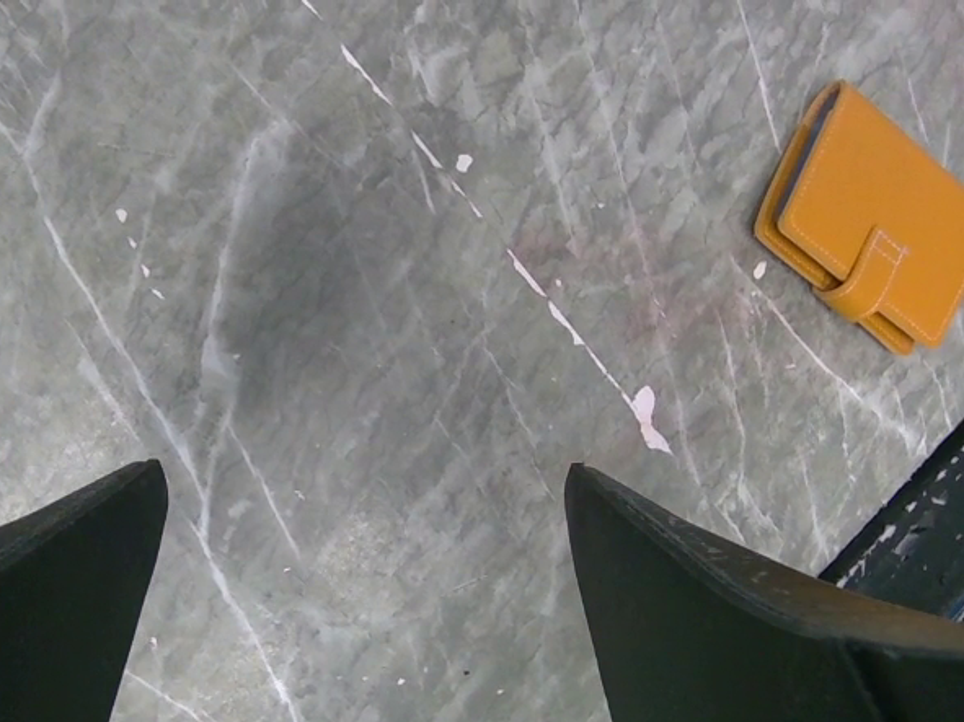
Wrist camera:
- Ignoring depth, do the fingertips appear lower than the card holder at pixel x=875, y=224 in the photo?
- Yes.
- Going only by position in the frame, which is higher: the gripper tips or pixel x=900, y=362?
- In the frame, pixel x=900, y=362 appears higher than the gripper tips.
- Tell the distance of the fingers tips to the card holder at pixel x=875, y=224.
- About 0.274 metres straight-line.
